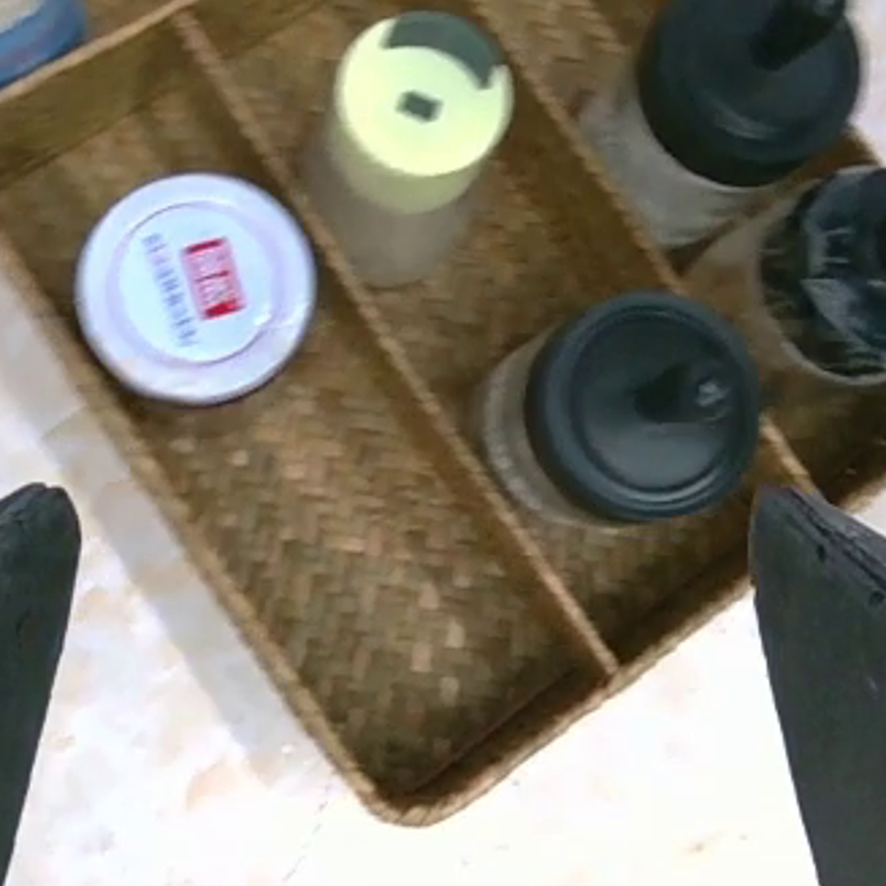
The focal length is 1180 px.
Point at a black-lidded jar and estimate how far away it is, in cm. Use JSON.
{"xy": [616, 402], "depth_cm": 30.5}
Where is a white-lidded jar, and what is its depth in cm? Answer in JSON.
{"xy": [193, 293], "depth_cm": 31.3}
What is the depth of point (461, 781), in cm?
34.8
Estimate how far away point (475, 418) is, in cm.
40.2
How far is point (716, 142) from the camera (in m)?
0.327
